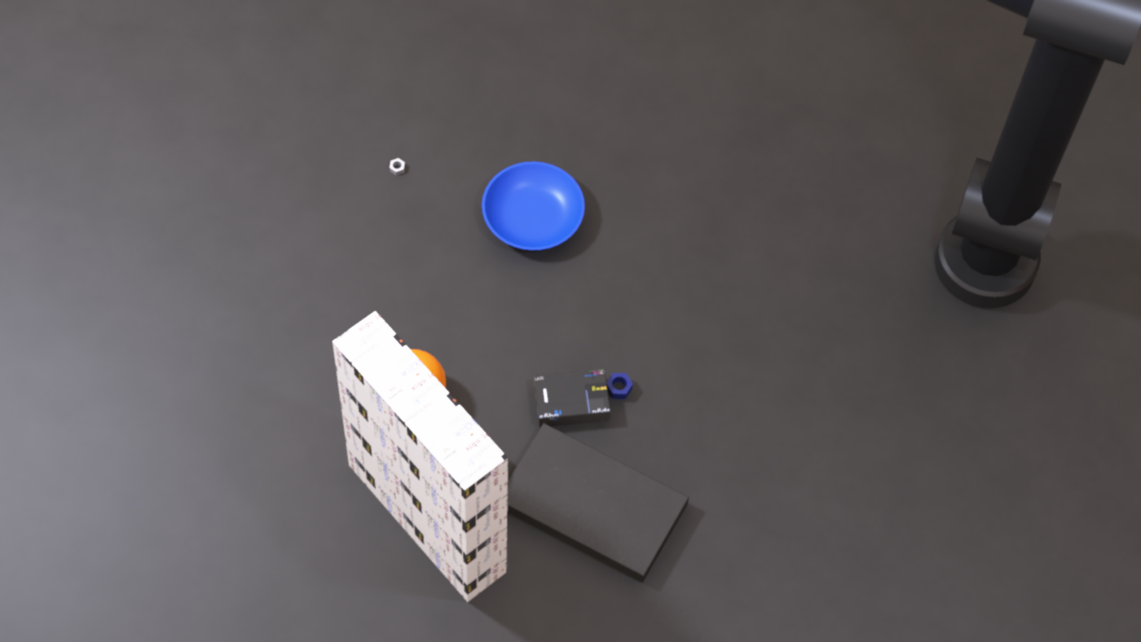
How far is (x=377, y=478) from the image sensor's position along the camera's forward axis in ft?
8.01

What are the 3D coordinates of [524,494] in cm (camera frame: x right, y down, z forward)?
(-5.0, 18.6, 248.0)

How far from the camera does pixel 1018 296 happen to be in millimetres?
2618

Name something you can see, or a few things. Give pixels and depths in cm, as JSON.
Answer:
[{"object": "box", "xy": [423, 455], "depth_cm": 223.1}, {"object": "bowl", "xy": [533, 205], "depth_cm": 267.0}]

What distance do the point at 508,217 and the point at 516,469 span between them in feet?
1.07

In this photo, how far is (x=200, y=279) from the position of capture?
2.62m

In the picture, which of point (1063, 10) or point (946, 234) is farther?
point (946, 234)

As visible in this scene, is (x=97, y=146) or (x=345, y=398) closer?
(x=345, y=398)

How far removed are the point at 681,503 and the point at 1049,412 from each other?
0.43m

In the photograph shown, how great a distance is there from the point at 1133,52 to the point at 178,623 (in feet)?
4.35

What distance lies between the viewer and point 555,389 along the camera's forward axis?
8.325 feet

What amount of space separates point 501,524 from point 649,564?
0.20 metres

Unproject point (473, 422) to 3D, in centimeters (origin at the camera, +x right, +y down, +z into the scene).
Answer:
(-9.4, 9.8, 221.6)

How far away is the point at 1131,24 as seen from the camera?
2.08m

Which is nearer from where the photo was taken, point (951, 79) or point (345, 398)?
point (345, 398)

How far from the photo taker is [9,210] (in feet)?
8.70

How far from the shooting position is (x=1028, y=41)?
2.80 meters

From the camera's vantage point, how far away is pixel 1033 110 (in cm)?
226.9
